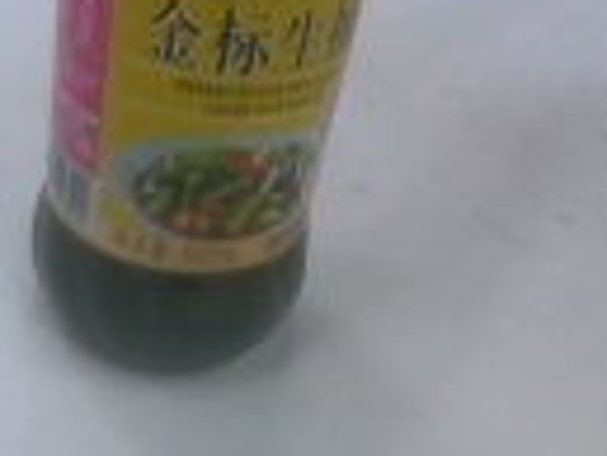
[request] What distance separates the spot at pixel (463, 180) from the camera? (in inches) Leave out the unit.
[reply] 13.2
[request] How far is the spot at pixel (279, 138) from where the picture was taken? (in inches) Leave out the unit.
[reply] 8.0
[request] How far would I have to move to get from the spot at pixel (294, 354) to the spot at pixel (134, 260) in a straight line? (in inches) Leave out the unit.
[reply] 2.3
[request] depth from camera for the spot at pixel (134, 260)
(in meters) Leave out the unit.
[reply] 0.212
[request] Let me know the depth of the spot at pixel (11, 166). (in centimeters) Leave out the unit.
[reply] 28.9
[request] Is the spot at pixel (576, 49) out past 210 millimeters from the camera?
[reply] yes
